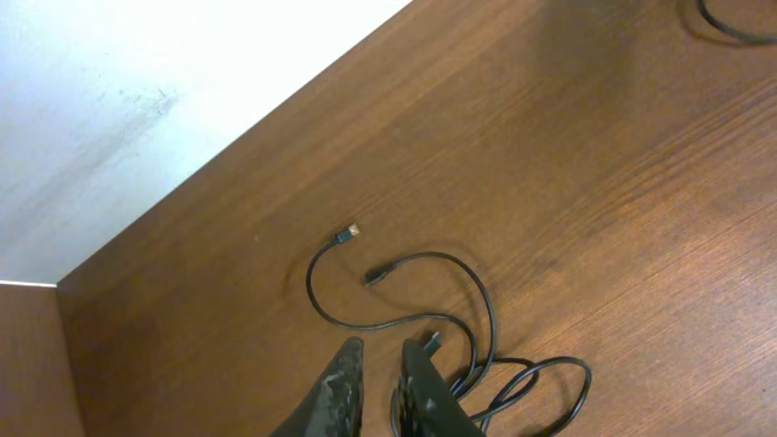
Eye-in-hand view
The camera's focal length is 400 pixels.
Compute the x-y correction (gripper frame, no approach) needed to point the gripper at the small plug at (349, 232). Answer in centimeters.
Left: 5.2 cm / down: 16.8 cm.
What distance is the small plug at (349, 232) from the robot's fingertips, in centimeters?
42.0 cm.
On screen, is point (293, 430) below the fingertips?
Yes.
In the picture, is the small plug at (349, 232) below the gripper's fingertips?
No.
